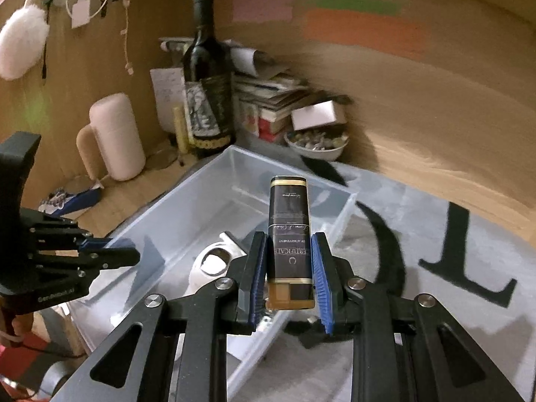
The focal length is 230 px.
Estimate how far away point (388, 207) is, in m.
0.311
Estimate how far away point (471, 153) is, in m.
0.296
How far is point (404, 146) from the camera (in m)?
0.367
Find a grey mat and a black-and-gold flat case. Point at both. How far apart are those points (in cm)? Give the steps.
Grey mat: at (461, 235), depth ≈ 26.2 cm
Black-and-gold flat case: at (289, 220), depth ≈ 12.1 cm
Difference across the image ≈ 25.9 cm
Depth difference = 26.2 − 12.1 = 14.1 cm
Total distance = √(difference across the image² + depth difference²) = √(25.9² + 14.1²) = 29.5 cm
